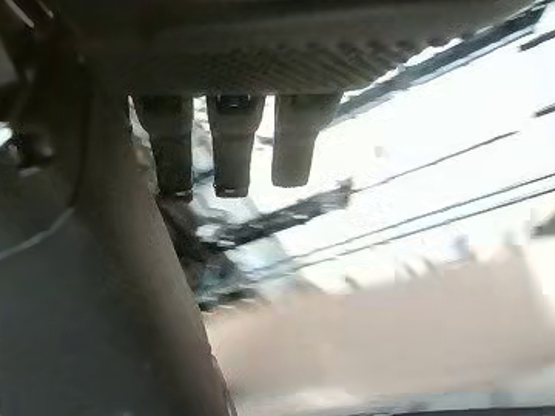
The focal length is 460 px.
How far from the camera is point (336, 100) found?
0.102 metres

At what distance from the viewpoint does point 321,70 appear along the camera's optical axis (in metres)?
0.072

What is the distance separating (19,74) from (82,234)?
0.060ft

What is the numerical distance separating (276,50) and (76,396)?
5.9 cm

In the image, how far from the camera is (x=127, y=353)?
2.56 inches

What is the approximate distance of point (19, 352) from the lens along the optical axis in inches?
2.37

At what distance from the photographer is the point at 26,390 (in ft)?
0.212

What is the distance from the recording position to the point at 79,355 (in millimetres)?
63

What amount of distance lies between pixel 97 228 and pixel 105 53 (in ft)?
0.067

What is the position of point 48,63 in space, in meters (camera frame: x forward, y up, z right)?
(0.048, 0.015, -0.024)

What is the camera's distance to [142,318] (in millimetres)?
65

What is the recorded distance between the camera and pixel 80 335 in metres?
0.061

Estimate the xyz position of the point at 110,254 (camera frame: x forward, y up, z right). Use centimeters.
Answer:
(5.7, -0.6, -2.1)

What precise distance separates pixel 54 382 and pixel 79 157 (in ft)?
0.124

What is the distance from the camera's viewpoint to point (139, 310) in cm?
6.4

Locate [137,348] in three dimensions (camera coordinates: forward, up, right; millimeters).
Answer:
(65, -21, -21)

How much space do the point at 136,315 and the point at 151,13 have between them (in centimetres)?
3.8

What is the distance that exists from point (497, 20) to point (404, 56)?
1.1cm
